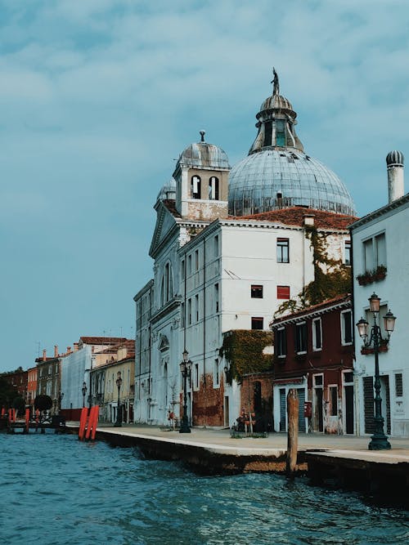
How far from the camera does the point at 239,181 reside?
6425 cm

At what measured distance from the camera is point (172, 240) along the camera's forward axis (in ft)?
184

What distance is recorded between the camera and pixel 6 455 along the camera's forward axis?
115 ft

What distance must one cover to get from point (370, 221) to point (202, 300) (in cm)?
1898

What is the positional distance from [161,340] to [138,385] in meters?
11.5

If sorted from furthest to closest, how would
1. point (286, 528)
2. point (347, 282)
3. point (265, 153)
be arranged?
point (265, 153) → point (347, 282) → point (286, 528)

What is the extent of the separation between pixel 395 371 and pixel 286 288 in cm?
1758

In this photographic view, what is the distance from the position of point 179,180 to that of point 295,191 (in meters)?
11.3

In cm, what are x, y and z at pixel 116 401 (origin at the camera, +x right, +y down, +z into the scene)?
(-824, 1211, 7712)

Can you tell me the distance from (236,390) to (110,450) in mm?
9334

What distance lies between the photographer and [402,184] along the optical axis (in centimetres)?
3394

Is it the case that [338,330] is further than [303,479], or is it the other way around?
[338,330]

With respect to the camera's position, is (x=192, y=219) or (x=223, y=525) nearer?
(x=223, y=525)

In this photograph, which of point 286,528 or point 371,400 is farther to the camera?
point 371,400

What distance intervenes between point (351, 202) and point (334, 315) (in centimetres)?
3491

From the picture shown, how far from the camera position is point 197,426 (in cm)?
4828

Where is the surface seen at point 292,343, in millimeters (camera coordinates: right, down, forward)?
(4009, 3244, 37531)

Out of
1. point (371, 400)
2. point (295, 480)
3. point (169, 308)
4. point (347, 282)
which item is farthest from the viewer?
point (169, 308)

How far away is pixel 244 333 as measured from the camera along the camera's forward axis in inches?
1714

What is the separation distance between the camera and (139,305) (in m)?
73.2

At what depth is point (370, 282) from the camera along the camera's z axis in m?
31.2

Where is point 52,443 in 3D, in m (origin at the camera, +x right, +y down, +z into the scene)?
(-8.25, 9.30, 44.78)

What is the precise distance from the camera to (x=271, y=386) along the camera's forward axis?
4034cm
